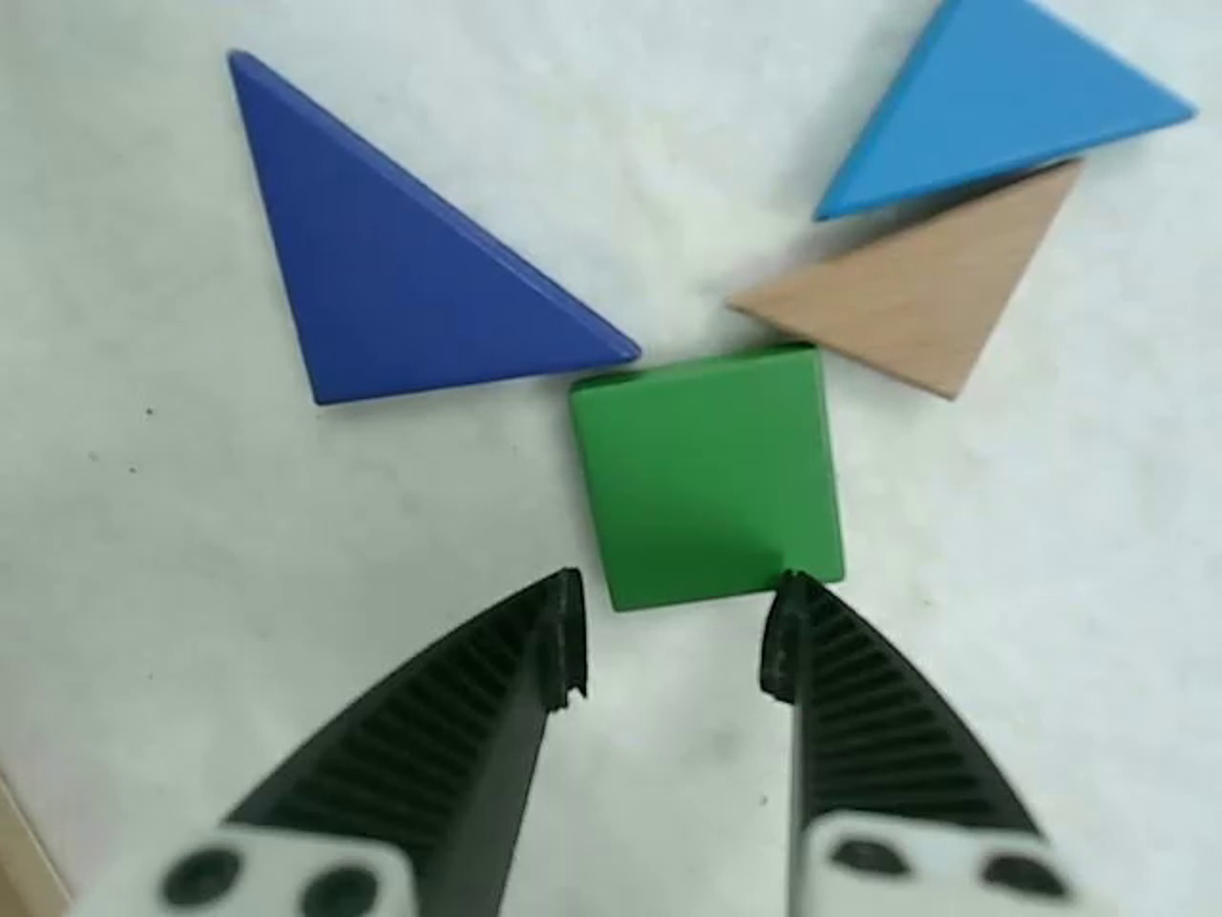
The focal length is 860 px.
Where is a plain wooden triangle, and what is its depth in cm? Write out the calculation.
Pixel: (917, 287)
Endpoints: (904, 228), (963, 383)
Apparent span = √((963 - 904)² + (383 - 228)²) = 166 px
Actual span ≈ 2.2 cm
Distance from the camera = focal length × actual span / apparent span = 860 × 2.2 / 166 = 11.4 cm
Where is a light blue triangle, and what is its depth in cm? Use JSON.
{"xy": [993, 98], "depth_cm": 10.3}
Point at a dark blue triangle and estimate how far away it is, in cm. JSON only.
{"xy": [403, 268], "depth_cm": 11.6}
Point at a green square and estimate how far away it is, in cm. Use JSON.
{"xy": [707, 469], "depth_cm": 12.2}
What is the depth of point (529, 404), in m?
0.130
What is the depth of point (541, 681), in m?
0.111
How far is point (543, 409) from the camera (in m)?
0.130
